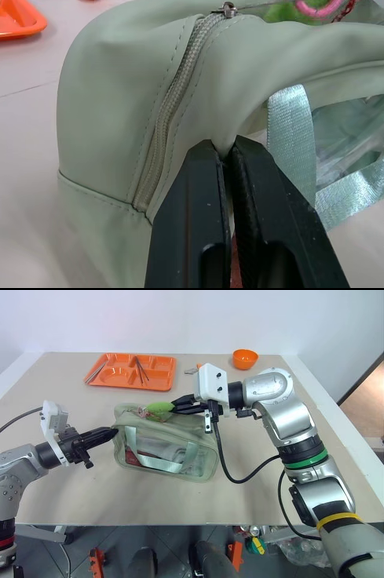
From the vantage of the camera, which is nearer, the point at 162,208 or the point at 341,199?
the point at 162,208

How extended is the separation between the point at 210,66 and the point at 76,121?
2.61 inches

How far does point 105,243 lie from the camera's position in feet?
0.49

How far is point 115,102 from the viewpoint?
122 mm

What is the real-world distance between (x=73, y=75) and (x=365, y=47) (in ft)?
0.39

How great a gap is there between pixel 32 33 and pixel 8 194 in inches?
9.38

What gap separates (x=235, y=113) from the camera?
0.09 metres

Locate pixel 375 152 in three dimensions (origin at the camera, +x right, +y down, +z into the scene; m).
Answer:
(0.123, 0.006, 0.205)

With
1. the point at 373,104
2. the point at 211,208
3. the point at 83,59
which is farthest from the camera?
the point at 373,104

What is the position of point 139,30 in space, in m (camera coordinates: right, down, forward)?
(-0.020, -0.043, 0.116)

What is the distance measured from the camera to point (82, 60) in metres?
0.12

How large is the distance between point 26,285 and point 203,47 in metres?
0.17

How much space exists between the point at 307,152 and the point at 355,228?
0.19 metres

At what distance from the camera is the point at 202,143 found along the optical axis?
97 millimetres

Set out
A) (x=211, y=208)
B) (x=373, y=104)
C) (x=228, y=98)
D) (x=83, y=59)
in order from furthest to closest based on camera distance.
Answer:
(x=373, y=104) → (x=83, y=59) → (x=228, y=98) → (x=211, y=208)

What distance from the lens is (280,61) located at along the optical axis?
3.89 inches

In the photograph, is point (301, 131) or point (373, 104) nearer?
point (301, 131)

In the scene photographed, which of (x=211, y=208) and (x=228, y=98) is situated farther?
(x=228, y=98)

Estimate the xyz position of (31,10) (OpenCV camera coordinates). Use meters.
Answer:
(-0.200, -0.167, 0.378)

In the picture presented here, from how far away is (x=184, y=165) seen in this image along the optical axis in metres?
0.08

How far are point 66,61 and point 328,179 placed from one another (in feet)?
0.55

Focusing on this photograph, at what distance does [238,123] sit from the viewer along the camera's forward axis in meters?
0.09

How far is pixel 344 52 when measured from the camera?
11.4cm
